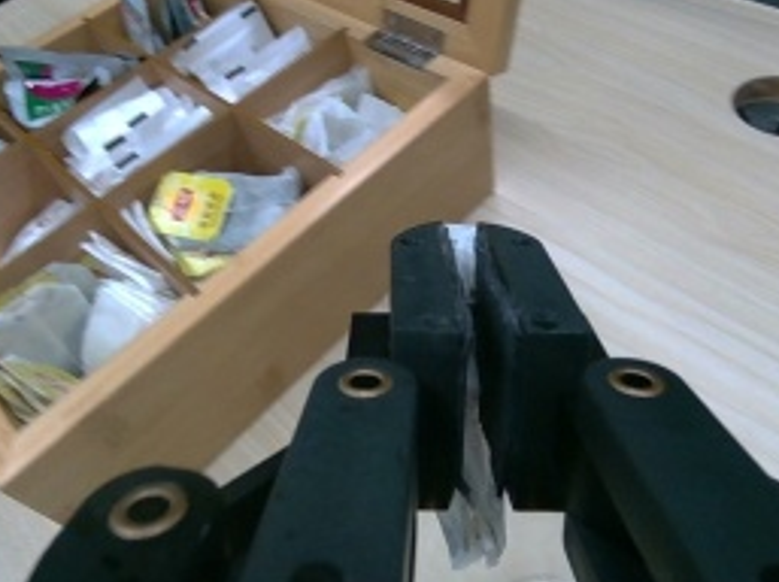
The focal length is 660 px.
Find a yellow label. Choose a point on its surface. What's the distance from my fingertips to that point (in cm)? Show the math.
Where the fingertips would meet: pixel (453, 282), depth ≈ 11.2 cm
Yellow label: pixel (192, 198), depth ≈ 27.2 cm
Ahead = object depth − fingertip depth = 27.2 − 11.2 = 16.0 cm
Right of the fingertips ≈ -9.5 cm
Down from the fingertips ≈ -2.3 cm
Straight-line distance = √(ahead² + right² + down²) = √(16.0² + (-9.5)² + (-2.3)²) = 18.7 cm
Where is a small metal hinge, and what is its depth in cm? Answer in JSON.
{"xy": [410, 43], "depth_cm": 30.2}
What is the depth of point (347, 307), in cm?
28.3
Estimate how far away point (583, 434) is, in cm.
7.1
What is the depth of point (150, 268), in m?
0.252
